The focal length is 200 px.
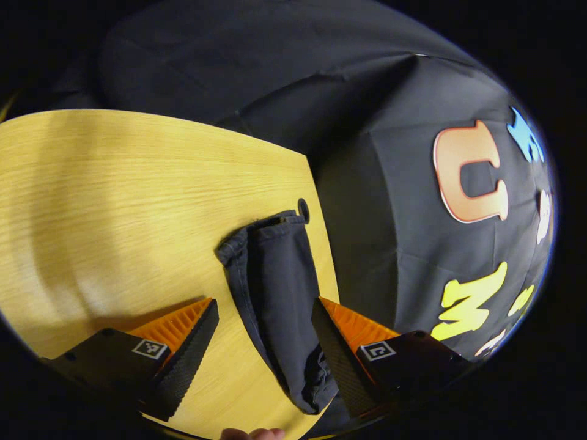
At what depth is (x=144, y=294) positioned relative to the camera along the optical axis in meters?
0.100

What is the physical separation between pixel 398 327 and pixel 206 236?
2.158 feet

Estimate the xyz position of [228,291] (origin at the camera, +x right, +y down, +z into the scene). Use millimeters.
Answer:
(-64, 83, 179)

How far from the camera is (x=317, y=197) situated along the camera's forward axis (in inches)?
19.91

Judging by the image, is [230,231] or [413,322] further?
[413,322]

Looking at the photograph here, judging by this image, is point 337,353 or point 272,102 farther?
point 272,102

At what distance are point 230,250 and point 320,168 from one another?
1.282 ft

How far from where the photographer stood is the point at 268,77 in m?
0.394

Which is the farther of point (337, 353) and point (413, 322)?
point (413, 322)

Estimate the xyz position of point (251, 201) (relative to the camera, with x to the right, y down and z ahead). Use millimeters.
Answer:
(-53, -27, 244)

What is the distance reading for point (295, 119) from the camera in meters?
0.485

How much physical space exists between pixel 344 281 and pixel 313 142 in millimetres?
452

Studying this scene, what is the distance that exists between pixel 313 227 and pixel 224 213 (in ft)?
0.897

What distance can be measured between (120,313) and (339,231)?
49.6cm

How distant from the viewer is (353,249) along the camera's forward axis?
19.95 inches

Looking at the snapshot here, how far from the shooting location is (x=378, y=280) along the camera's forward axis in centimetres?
49.6

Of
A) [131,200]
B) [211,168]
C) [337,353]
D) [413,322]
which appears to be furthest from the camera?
[413,322]

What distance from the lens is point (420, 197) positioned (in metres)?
0.416

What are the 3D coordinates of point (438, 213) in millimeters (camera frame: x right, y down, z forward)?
(377, -21, 407)

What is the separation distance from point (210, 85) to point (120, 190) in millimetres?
485

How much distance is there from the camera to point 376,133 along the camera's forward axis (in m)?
0.414

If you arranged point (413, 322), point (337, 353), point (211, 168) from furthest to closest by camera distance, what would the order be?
point (413, 322) > point (211, 168) > point (337, 353)

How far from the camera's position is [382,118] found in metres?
0.398
